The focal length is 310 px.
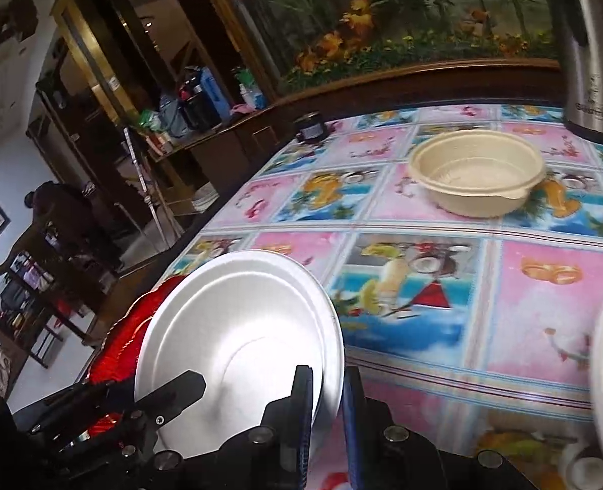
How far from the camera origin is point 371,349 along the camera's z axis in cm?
21.5

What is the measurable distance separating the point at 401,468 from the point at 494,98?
670 mm

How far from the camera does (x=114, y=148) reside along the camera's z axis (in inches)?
136.10

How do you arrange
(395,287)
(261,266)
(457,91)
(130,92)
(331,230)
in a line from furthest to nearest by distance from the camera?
(130,92) → (457,91) → (331,230) → (395,287) → (261,266)

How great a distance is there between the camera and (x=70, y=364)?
202.5cm

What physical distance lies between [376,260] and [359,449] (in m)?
0.229

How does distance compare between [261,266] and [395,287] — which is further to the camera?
[395,287]

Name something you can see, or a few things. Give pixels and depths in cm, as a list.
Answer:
- beige bowl (477, 174): 32.1 cm

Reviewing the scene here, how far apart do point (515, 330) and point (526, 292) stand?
36 millimetres

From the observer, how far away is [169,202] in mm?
2411

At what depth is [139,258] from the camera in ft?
9.357

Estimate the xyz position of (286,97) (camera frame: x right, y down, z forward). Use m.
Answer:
(-0.084, -0.759, 1.461)

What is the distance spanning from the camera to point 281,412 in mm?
86

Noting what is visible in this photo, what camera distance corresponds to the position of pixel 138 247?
3130 mm

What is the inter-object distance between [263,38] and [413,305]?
1592mm

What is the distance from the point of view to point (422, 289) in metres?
0.236

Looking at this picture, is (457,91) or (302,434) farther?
(457,91)

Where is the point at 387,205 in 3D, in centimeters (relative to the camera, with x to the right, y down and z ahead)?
(9.7, -4.7, 34.7)
